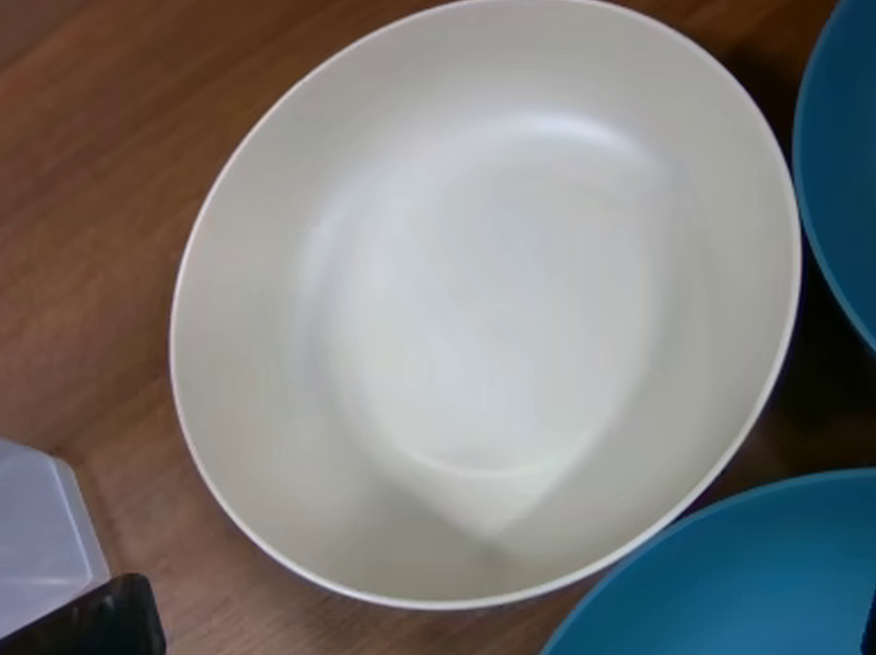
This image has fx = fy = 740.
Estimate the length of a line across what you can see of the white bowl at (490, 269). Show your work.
Physical size ~ 20.2 cm
Opposite edges: (250, 536), (720, 67)
Size in the image = sqrt((720 - 250)**2 + (536 - 67)**2) = 664 px
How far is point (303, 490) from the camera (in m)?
0.241
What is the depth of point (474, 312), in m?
0.273
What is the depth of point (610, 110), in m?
0.270
